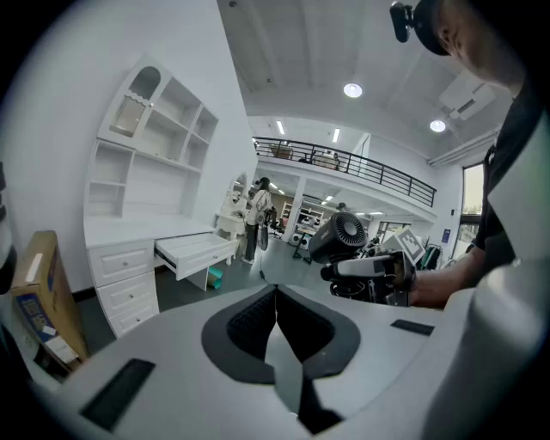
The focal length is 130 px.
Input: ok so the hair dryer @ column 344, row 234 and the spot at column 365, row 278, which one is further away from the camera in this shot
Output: hair dryer @ column 344, row 234
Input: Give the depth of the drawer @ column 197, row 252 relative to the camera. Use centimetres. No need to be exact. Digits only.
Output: 70
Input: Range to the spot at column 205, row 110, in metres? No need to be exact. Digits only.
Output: 0.98
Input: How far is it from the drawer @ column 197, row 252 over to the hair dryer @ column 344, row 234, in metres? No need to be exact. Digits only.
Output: 0.78
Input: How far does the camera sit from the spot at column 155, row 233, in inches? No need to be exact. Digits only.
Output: 26
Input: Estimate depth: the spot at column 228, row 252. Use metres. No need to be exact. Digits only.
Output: 1.04
